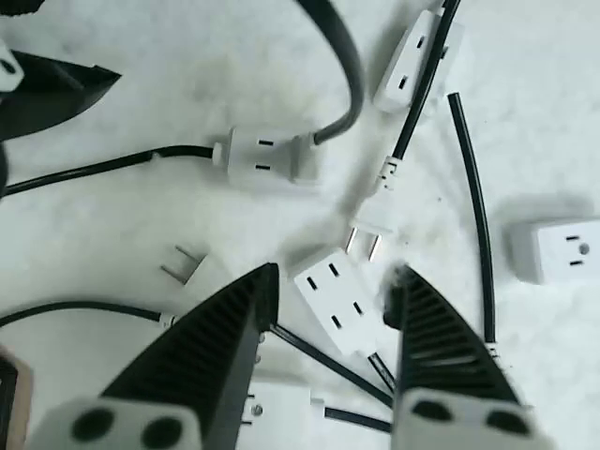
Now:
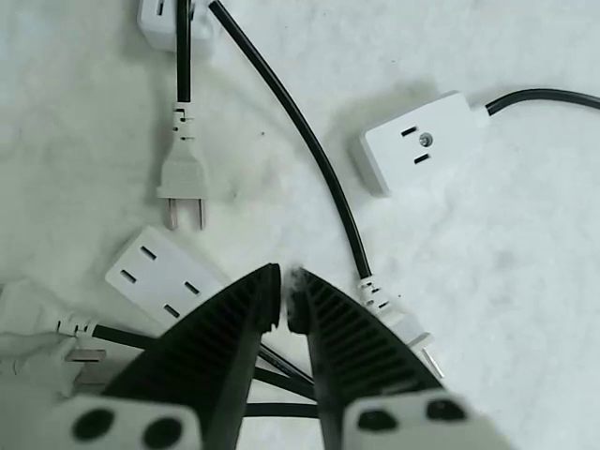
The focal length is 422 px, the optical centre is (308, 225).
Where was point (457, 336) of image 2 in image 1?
[551, 416]
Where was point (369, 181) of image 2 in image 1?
[521, 266]
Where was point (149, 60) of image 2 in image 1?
[367, 115]
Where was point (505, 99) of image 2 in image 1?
out of view
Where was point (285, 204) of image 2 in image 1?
[440, 261]
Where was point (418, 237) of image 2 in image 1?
[542, 323]
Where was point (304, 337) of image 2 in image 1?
hidden
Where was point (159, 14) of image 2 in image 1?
[400, 88]
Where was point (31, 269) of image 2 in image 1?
[223, 250]
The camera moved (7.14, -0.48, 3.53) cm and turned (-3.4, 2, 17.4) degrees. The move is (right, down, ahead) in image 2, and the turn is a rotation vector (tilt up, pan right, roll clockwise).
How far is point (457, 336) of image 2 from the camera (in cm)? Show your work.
In image 1: (551, 416)
Lens distortion: small
With the camera's turn undone = (551, 416) rotated by (3.4, -2, -17.4) degrees = (568, 308)
Shift in x = 568 - 457 = 111 px
Pixels from centre = 568 - 308 = 260 px
Depth = (focal length * move right - pixels from centre * move ahead) / shift = (422 * 7.14 - 260 * 3.53) / 111 = (3013.08 - 917.8) / 111 = 2095.28 / 111 = 18.9 cm
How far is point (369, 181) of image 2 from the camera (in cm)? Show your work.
In image 1: (521, 266)
Lens distortion: small
With the camera's turn undone = (521, 266) rotated by (3.4, -2, -17.4) degrees = (502, 179)
Shift in x = 502 - 369 = 133 px
Pixels from centre = 502 - 308 = 194 px
Depth = (focal length * move right - pixels from centre * move ahead) / shift = (422 * 7.14 - 194 * 3.53) / 133 = (3013.08 - 684.82) / 133 = 2328.26 / 133 = 17.5 cm
